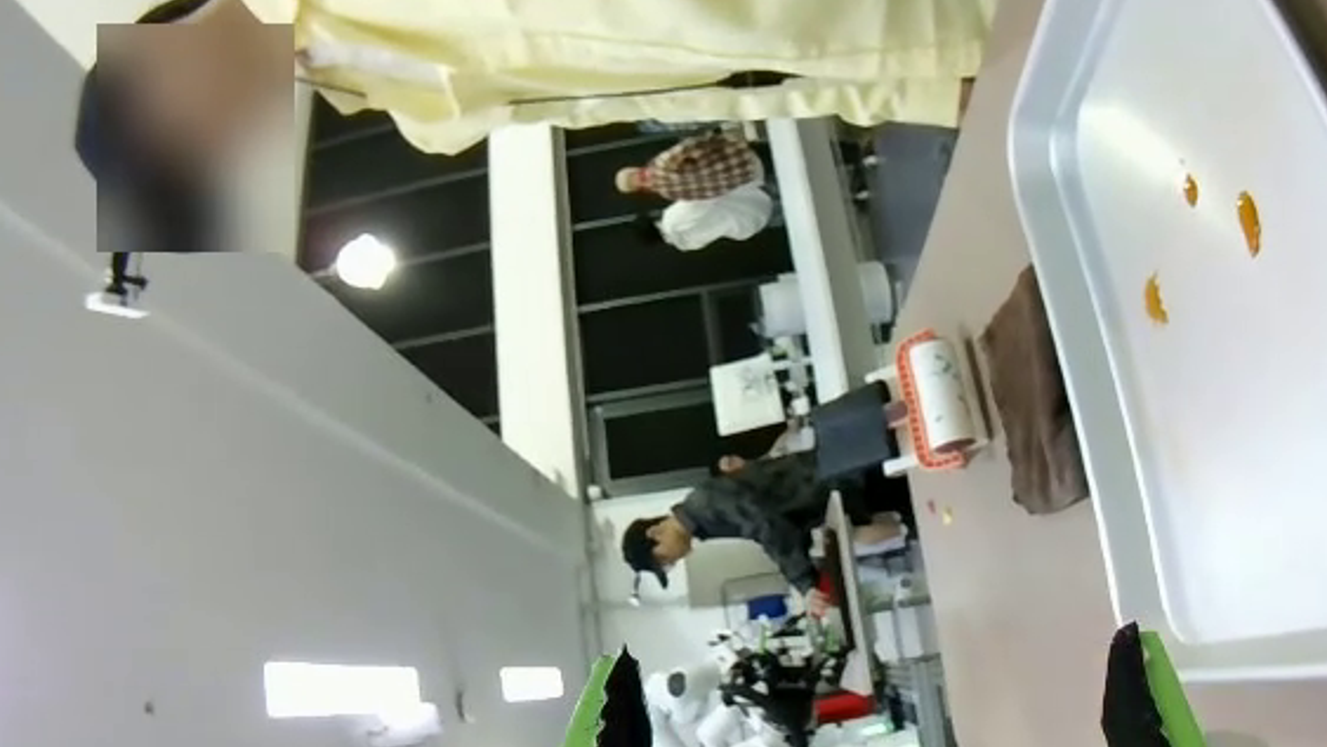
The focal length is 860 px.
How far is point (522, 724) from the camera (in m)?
4.452
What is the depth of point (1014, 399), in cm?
65.5
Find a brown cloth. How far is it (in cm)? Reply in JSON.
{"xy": [1050, 479], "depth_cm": 58.8}
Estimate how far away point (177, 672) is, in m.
1.907
